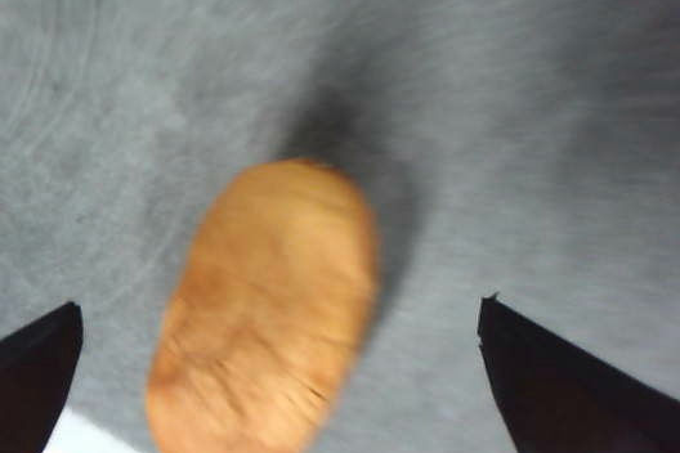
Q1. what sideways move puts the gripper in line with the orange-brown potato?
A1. left: 0.002 m

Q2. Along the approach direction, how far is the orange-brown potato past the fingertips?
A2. 0.014 m

